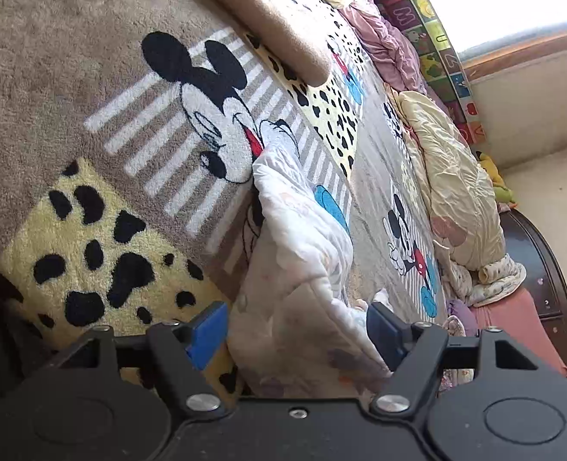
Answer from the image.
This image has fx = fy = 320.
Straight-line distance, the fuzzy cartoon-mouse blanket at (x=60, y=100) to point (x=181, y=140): 11.6 cm.
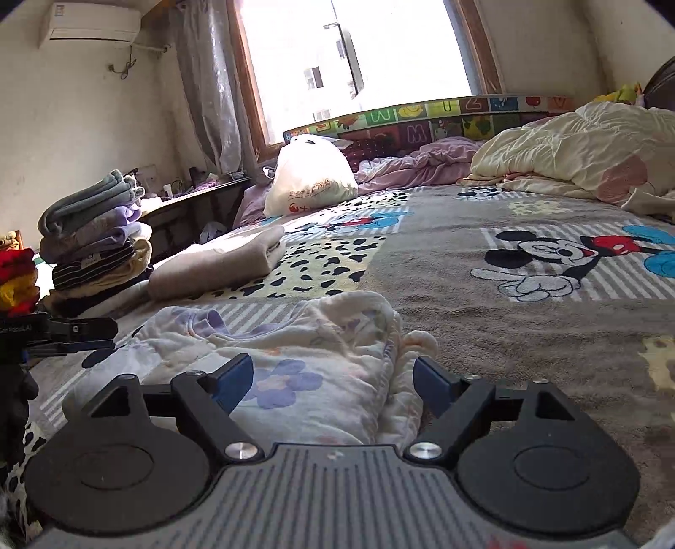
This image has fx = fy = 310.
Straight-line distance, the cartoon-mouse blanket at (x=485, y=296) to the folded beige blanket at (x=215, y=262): 41.5 cm.
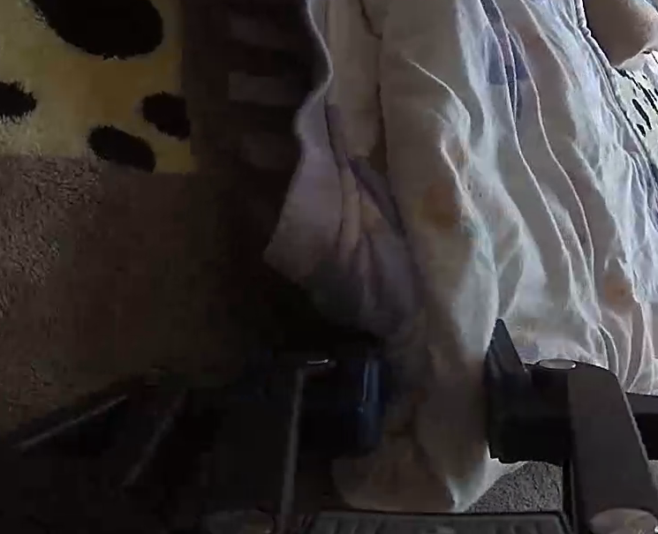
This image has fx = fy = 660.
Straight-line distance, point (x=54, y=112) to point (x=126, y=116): 2.0 cm.
